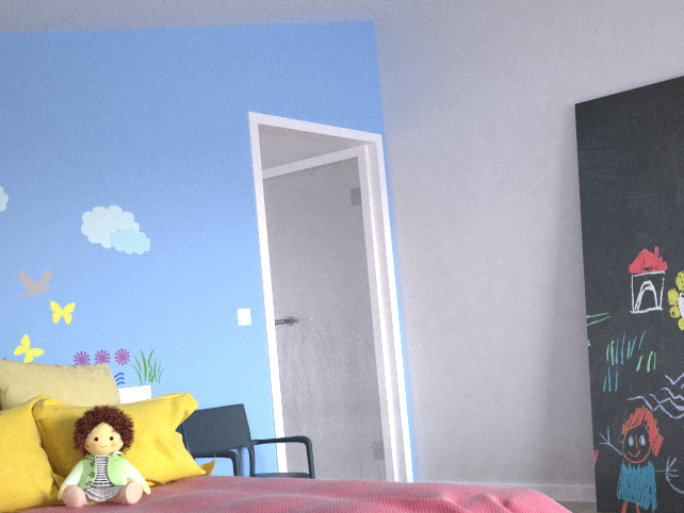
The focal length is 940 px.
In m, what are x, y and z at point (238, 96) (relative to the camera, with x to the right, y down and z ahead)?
(-0.52, -0.80, 4.82)

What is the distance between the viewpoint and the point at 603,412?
4426mm

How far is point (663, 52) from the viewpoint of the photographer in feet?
14.6

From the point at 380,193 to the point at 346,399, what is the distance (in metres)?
1.25

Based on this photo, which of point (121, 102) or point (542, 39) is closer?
point (121, 102)

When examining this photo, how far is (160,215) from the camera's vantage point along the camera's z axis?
438cm

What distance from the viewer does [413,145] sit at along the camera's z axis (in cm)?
549

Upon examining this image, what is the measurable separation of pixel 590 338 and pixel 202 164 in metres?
2.06

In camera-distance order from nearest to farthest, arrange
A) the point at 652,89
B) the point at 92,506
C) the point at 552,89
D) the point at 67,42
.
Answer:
1. the point at 92,506
2. the point at 67,42
3. the point at 652,89
4. the point at 552,89

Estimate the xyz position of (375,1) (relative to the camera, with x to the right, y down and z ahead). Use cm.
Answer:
(18, -136, 510)

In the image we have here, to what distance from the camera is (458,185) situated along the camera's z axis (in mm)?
5261

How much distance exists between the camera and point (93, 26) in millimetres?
4177

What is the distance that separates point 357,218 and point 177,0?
1.94 meters

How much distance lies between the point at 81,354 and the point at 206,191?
1.03m

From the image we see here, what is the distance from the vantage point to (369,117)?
18.2 ft

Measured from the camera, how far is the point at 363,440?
5.56m

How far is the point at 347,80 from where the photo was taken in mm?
5459

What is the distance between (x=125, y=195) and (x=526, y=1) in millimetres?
2323

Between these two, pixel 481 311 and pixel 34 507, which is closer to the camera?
pixel 34 507

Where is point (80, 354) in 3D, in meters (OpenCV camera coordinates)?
(-1.08, 0.41, 3.99)

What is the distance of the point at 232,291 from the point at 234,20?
1.34 m

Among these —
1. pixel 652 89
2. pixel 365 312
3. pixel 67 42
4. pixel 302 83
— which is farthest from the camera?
pixel 365 312
